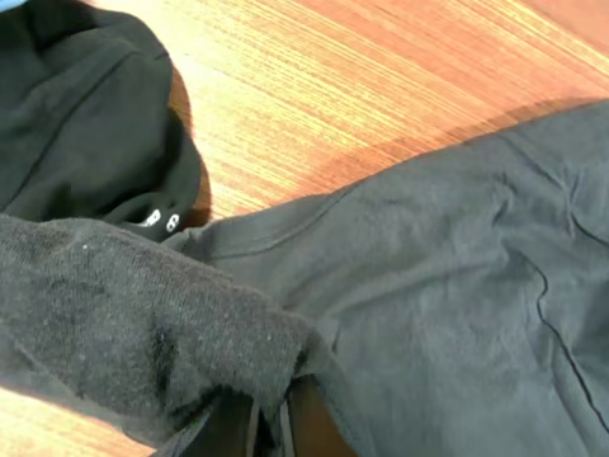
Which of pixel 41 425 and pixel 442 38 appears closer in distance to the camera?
pixel 41 425

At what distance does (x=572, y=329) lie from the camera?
287mm

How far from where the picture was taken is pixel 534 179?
292 mm

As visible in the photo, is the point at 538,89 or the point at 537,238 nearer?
the point at 537,238

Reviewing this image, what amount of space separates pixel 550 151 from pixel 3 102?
0.335 meters

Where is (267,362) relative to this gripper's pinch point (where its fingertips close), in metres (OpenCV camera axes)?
(0.001, -0.007, -0.014)

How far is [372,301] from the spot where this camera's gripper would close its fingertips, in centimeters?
16.7

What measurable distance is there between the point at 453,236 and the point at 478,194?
34 millimetres

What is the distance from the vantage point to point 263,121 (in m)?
0.263

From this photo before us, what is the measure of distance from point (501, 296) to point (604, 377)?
89mm

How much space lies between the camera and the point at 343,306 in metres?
0.248

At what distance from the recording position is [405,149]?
28.6cm

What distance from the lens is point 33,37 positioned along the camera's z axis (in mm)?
200

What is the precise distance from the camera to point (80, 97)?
19.9cm

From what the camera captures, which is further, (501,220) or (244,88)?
(501,220)

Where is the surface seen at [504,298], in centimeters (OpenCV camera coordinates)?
(13.0, 4.6, 27.8)

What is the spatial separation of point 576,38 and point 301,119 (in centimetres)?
24.2

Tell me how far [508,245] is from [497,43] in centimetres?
15.6

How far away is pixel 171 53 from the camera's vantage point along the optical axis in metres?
0.255

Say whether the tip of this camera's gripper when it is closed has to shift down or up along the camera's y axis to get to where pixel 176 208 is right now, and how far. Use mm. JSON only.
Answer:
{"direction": "up", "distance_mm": 45}

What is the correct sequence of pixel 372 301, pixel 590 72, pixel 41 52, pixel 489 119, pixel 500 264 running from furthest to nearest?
pixel 590 72
pixel 489 119
pixel 500 264
pixel 372 301
pixel 41 52

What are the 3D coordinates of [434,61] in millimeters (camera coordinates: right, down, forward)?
(93, -121, 304)

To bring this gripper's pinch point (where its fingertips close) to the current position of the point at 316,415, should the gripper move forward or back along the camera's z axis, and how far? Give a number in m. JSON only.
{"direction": "back", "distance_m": 0.029}

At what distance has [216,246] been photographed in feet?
0.769

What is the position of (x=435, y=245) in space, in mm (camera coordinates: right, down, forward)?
(83, 11, 268)

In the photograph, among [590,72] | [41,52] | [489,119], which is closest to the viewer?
[41,52]

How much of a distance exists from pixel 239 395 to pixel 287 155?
0.674 ft
